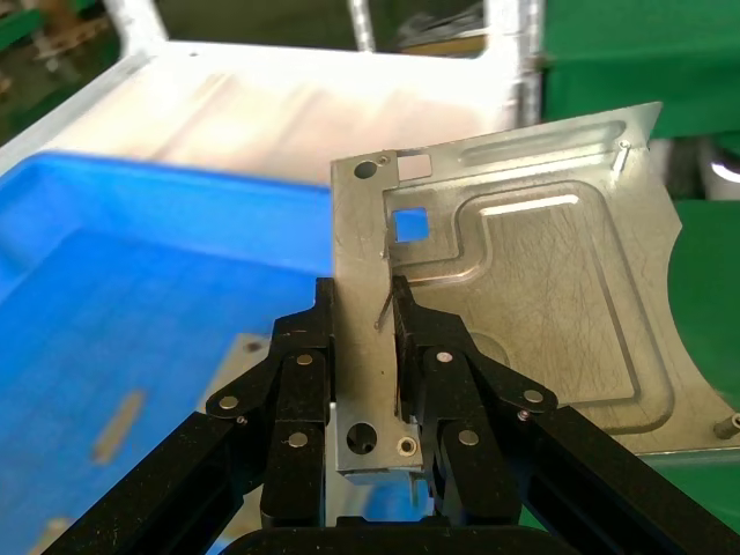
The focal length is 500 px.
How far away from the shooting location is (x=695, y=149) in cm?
131.4

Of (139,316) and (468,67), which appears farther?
(468,67)

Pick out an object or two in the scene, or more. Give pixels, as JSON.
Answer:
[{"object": "bracket", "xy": [530, 301]}]

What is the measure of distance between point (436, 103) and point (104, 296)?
39.2 centimetres

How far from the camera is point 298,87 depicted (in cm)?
59.5

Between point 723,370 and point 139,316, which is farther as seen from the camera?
point 723,370

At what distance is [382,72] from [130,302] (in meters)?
0.408

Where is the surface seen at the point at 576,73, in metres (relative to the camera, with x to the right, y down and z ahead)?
(0.500, -0.498, 1.273)

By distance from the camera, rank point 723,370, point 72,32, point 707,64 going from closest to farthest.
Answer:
point 723,370
point 707,64
point 72,32

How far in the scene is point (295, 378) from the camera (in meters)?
0.116

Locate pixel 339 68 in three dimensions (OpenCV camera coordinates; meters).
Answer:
(-0.038, -0.255, 0.616)

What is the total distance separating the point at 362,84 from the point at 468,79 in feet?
0.399

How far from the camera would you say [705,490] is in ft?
1.617

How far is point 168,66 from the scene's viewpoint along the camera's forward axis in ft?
2.157

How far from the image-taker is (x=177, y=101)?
0.597 meters

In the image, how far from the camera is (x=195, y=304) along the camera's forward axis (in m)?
0.354

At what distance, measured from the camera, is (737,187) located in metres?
1.324

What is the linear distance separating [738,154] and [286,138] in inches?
48.45
